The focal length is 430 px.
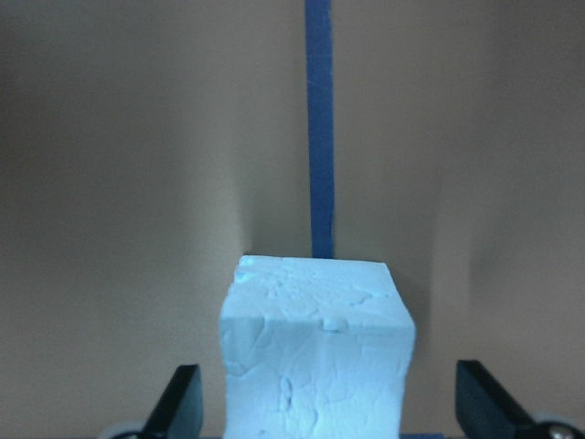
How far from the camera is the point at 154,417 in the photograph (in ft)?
0.37

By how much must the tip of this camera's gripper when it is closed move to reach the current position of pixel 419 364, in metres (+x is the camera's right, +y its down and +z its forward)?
(0.045, 0.008, 0.032)

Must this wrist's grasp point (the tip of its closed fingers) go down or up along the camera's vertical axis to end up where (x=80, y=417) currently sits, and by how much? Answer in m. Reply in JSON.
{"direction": "down", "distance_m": 0.038}

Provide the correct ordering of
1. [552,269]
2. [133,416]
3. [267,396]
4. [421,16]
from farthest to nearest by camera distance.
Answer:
[133,416]
[552,269]
[421,16]
[267,396]

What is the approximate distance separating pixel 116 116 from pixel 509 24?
15.6cm

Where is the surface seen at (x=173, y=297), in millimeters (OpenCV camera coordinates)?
(-54, 35, 189)

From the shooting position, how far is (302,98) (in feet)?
0.55

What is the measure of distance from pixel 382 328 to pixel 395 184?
68mm

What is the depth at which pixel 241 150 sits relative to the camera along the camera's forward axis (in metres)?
0.17

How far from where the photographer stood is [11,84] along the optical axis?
0.558 ft

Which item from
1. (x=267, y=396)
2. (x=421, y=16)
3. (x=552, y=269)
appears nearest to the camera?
(x=267, y=396)

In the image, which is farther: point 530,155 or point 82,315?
point 82,315

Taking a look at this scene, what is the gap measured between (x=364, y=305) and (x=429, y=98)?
0.09 m

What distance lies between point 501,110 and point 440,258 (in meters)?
0.06

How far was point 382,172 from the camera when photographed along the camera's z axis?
17.3 cm

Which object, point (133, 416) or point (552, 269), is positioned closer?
point (552, 269)

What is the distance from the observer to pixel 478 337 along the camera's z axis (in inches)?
7.41

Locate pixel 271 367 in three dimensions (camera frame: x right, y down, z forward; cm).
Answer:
(-0.7, 4.5, 12.9)

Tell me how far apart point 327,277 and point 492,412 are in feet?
0.22

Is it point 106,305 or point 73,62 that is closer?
point 73,62

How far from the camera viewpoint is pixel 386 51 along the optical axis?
0.16 m

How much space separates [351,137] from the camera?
0.558 feet

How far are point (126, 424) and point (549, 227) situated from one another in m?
0.21

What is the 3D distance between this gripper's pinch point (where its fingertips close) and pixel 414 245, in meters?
0.06

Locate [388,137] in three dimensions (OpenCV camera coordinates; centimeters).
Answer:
(3.7, -3.3, 17.0)

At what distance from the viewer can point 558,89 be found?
0.16 meters

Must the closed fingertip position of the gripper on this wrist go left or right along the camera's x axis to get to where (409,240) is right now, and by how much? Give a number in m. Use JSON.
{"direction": "right", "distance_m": 0.037}
